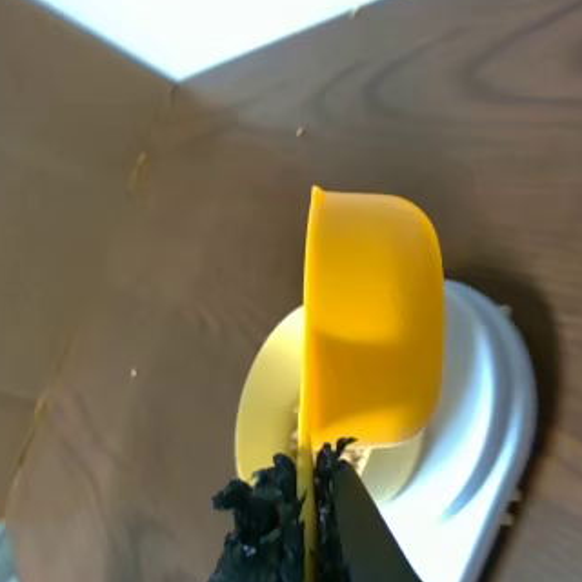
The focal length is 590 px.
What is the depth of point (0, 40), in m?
0.871
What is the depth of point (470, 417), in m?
0.276
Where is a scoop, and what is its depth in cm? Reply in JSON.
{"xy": [375, 301], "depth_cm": 12.7}
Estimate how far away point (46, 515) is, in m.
0.816
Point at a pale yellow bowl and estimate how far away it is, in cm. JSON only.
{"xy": [270, 397], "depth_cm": 35.8}
